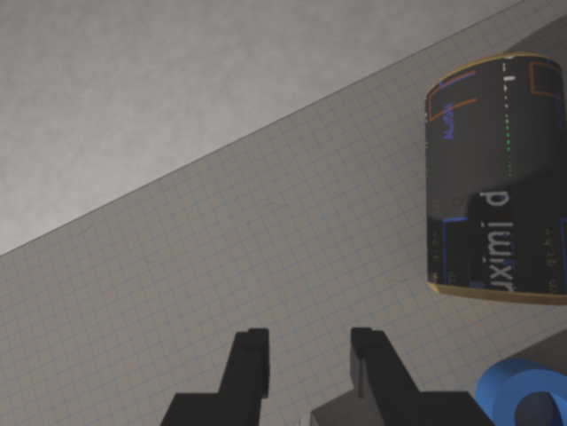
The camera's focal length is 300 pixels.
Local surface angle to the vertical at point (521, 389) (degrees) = 90
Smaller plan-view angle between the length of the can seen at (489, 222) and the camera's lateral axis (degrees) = 87
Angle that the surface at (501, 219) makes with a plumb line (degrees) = 70
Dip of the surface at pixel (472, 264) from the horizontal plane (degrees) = 41
